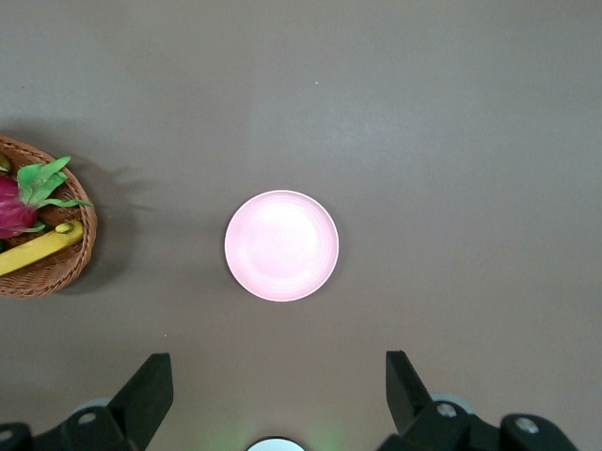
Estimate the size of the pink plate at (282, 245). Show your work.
Physical size ≈ 19.9 cm
Opposite edges: (224, 246), (339, 246)
Size in the image = 339 - 224 = 115 px
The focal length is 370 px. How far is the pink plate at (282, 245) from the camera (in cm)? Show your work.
Depth = focal length × physical size / size in the image = 370 × 19.9 / 115 = 64.0 cm
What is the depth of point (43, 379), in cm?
67.5
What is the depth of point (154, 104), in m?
0.612
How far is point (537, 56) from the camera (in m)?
0.623
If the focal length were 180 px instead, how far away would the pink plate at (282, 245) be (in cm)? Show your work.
Depth = focal length × physical size / size in the image = 180 × 19.9 / 115 = 31.1 cm
